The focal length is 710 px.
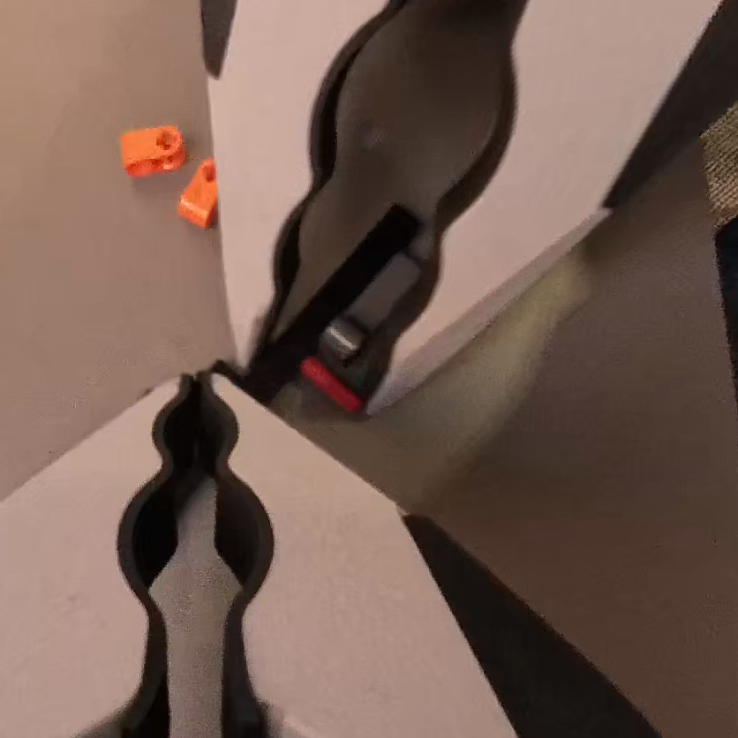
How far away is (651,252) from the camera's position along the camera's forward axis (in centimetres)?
19.6

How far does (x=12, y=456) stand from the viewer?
159mm

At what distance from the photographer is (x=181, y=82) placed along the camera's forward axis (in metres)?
0.187

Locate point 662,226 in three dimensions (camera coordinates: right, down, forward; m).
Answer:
(0.066, -0.032, 0.198)

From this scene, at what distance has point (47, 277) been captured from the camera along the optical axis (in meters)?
0.170

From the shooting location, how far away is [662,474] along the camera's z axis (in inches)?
7.28

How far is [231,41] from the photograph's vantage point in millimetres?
128

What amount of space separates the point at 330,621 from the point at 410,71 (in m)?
0.157

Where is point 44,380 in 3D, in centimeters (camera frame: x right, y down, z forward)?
(-8.1, 0.3, 16.5)

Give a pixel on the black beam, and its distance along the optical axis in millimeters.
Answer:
[347,292], 181 millimeters

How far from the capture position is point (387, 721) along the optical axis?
6.8cm

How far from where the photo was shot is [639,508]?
18.2 cm
